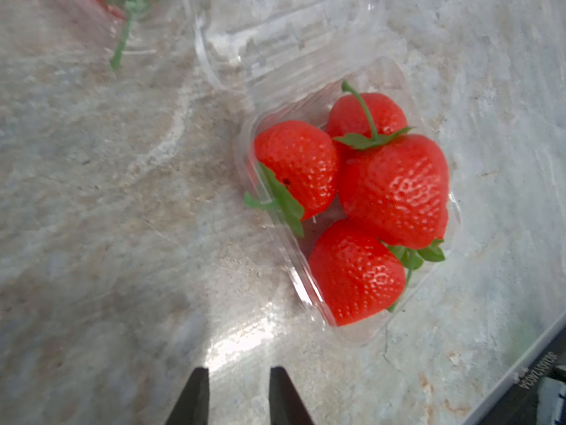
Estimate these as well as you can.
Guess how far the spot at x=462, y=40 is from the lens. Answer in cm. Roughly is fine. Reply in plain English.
The spot at x=462, y=40 is at a depth of 25 cm.
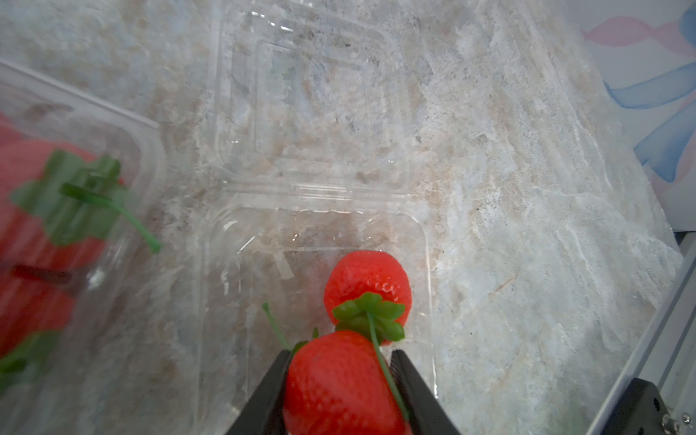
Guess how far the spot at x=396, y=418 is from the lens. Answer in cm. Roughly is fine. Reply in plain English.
The spot at x=396, y=418 is at a depth of 7 cm.
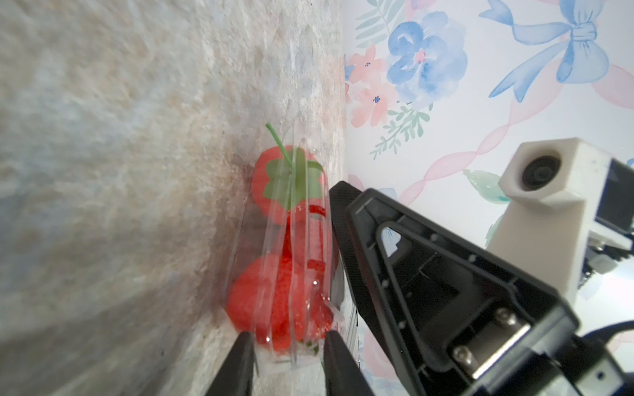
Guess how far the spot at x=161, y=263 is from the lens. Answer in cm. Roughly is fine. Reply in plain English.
The spot at x=161, y=263 is at a depth of 8 cm.
